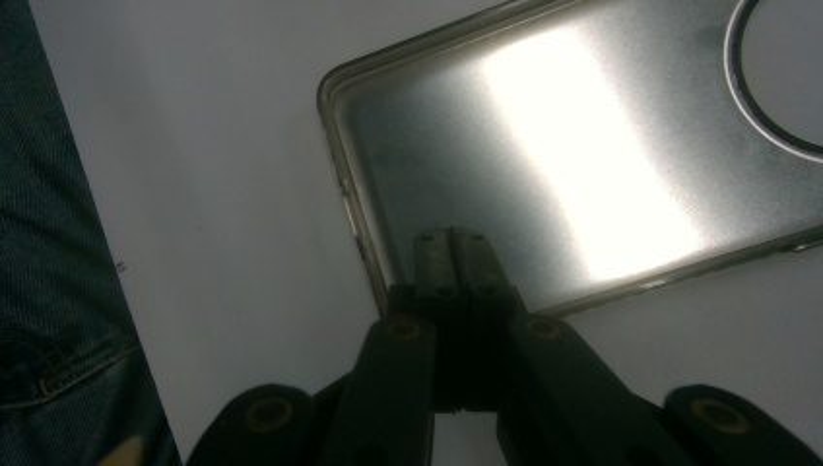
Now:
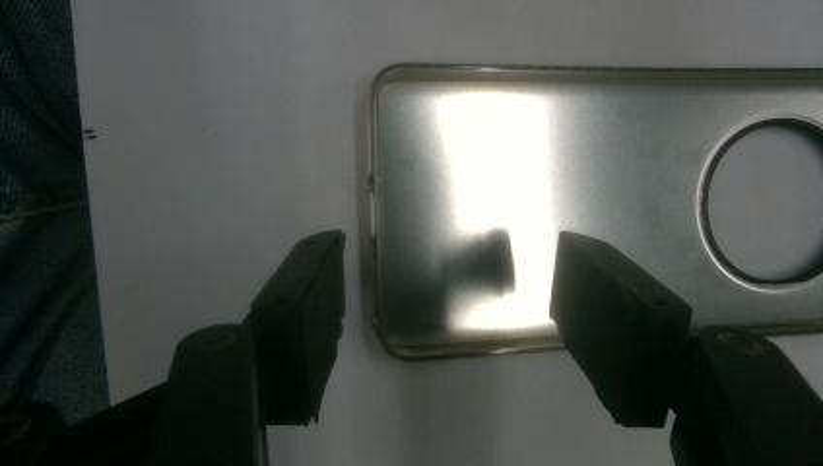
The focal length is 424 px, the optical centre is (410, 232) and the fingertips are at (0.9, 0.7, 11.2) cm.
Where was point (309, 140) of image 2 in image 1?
[285, 181]
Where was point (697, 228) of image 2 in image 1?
[744, 117]
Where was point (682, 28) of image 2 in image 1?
out of view
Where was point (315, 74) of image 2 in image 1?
[270, 120]
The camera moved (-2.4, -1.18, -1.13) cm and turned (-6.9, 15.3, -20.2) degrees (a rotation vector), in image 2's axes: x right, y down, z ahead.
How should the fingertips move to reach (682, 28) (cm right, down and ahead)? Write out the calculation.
Same point in image 1: out of view, so can't triangulate
Estimated depth ≈ 13.1 cm
Right of the camera = (x − centre x) × depth ÷ focal length = (682 − 410) × 13.1 ÷ 424 = 8.4 cm
Down from the camera = (y − centre y) × depth ÷ focal length = (28 − 232) × 13.1 ÷ 424 = -6.3 cm
Offset = (right, down, depth) − fingertips = (8.4, -6.3, 13.1) − (0.9, 0.7, 11.2) = (7.5, -7.0, 1.9) cm
Between the fingers? no
